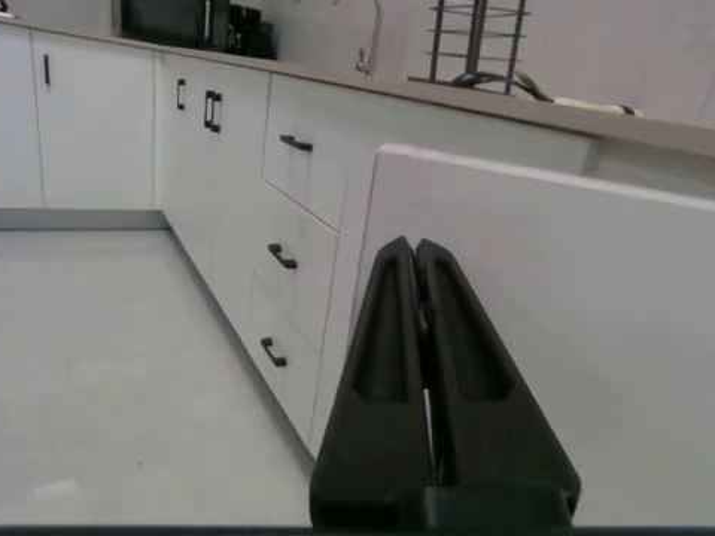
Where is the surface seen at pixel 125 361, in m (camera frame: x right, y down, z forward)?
(-0.586, 0.238, 1.265)

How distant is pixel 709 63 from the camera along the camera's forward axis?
814 millimetres

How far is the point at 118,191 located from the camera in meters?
1.960

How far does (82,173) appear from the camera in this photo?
1892mm

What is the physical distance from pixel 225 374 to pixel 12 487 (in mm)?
475

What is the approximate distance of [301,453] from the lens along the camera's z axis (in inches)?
40.59

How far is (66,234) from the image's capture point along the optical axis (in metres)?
1.957

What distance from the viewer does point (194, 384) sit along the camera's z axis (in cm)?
120.6

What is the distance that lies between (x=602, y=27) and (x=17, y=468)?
4.708 feet

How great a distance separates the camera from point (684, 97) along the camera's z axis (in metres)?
0.853

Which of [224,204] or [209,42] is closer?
[224,204]

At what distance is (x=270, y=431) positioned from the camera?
1084mm

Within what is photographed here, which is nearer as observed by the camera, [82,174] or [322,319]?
[322,319]

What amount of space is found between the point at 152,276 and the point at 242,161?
769mm

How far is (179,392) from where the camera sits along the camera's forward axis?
1177 mm

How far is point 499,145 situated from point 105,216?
190.5 cm

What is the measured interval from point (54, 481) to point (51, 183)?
133.2 cm

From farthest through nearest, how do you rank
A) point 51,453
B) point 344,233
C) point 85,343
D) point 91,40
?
1. point 91,40
2. point 85,343
3. point 51,453
4. point 344,233

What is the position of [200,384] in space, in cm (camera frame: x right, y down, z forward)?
(-38.0, 28.7, 120.8)

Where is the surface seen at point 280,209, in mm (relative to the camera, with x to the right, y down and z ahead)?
(-148, -115, 968)

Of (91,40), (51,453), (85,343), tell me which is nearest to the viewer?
(51,453)

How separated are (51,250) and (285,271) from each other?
1290 mm

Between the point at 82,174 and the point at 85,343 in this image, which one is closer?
the point at 85,343
